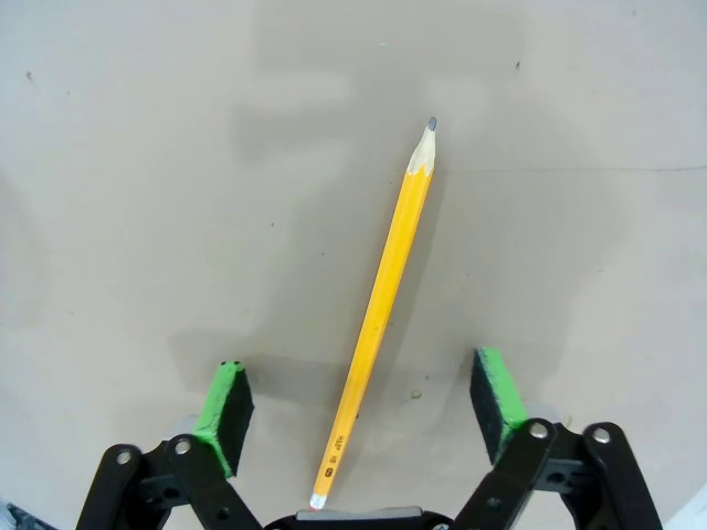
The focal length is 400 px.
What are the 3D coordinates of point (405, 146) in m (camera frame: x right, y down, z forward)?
(0.016, -0.038, 0.116)

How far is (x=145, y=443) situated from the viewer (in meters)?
0.177

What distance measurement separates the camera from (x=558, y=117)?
0.110 m

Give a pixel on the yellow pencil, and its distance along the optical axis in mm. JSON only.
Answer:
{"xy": [399, 266], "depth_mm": 127}

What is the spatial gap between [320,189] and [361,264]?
29 millimetres

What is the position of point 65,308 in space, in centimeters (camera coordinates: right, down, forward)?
(-12.5, 1.6, 14.1)

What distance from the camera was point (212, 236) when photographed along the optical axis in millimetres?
128

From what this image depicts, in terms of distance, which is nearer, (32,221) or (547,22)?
(547,22)

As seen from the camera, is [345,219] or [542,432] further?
[345,219]

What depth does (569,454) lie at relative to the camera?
3.45 inches

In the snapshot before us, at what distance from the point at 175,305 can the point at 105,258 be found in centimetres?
3.3

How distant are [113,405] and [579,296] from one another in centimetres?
21.6

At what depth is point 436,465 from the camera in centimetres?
18.0

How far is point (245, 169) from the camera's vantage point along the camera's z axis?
0.390 feet

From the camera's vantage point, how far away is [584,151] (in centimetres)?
11.5

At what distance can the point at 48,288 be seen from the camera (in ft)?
0.450

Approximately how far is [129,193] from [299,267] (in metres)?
0.065

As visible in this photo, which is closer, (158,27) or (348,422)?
(158,27)
